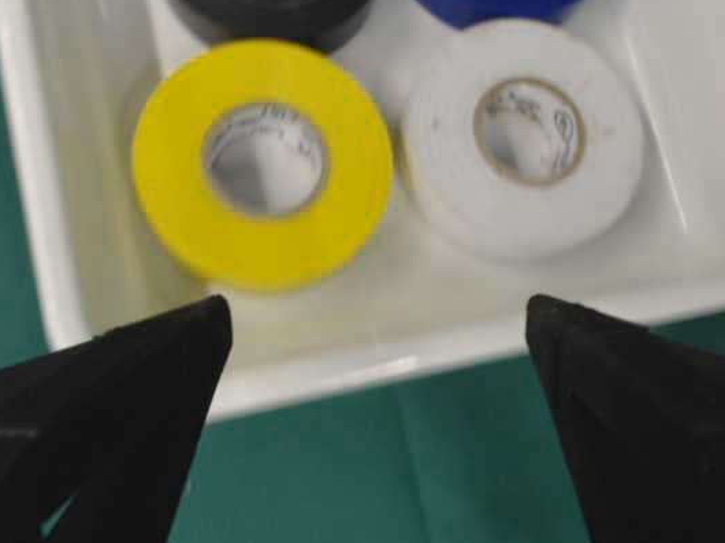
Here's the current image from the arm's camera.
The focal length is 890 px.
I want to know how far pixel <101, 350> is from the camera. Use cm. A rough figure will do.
11
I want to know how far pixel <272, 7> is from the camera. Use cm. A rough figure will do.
27
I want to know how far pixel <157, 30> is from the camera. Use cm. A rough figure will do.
28
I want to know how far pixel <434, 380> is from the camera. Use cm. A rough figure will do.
27
